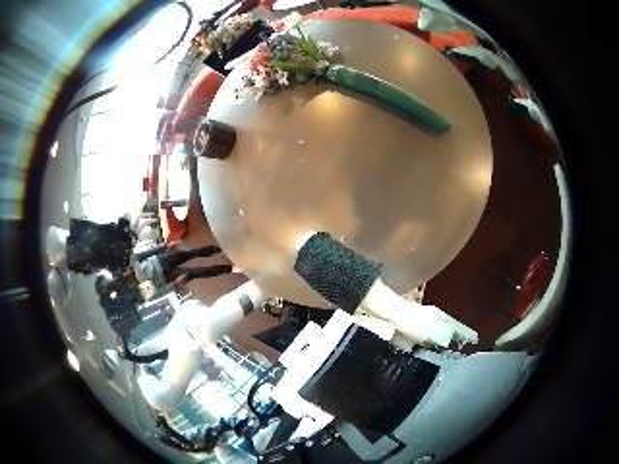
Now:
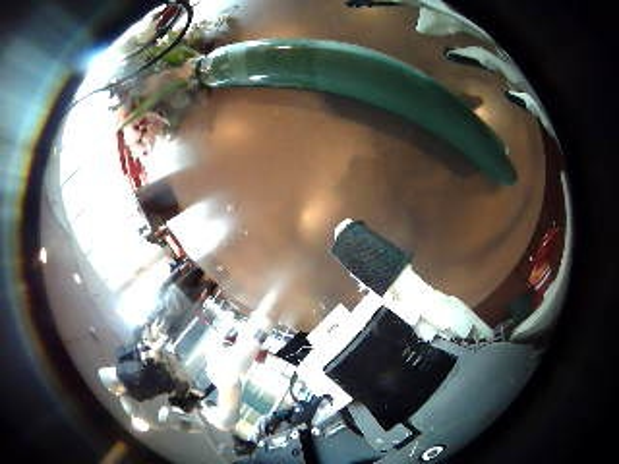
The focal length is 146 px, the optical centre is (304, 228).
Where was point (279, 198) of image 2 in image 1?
[341, 137]
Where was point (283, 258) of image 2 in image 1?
[326, 181]
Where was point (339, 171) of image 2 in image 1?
[376, 128]
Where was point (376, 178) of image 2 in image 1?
[391, 132]
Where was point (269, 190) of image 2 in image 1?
[337, 133]
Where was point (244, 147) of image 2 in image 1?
[330, 112]
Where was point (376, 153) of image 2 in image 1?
[392, 123]
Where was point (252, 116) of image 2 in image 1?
[340, 100]
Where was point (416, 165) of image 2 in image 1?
[408, 129]
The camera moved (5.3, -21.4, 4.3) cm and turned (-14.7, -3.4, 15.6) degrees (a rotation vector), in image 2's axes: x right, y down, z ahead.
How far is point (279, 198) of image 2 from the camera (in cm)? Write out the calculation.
Match in image 1: (341, 137)
Lens distortion: too large to triangulate
Depth ≈ 15.0 cm
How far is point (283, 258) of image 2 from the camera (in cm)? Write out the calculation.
Match in image 1: (326, 181)
Lens distortion: small
Corrected for the turn = (326, 181) rotated by (14.7, 3.4, -15.6) degrees = (317, 128)
Parallax in y = 128 - 258 = -130 px
Pixels from centre = 128 - 228 = -100 px
Depth = (focal length * move down - pixels from centre * move ahead) / parallax = (146 * (-21.4) - (-100) * 4.3) / (-130) = (-3124.4 - (-430)) / (-130) = -2694.4 / (-130) = 20.7 cm
